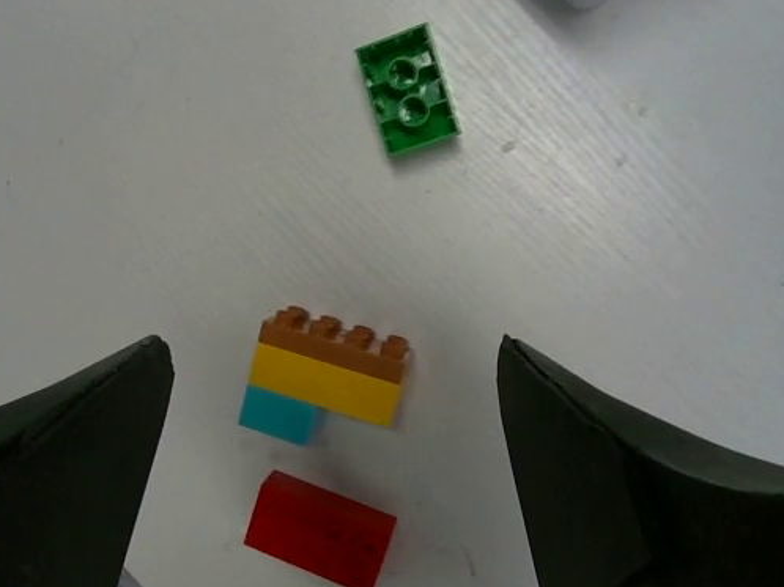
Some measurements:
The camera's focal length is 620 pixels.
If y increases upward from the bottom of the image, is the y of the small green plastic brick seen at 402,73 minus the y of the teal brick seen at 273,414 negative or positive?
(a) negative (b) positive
b
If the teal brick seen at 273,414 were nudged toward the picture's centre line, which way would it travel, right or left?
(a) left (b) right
b
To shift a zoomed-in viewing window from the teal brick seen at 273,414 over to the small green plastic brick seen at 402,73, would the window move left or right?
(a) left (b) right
b
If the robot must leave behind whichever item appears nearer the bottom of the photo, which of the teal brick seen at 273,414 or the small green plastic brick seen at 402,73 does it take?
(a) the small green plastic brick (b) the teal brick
a
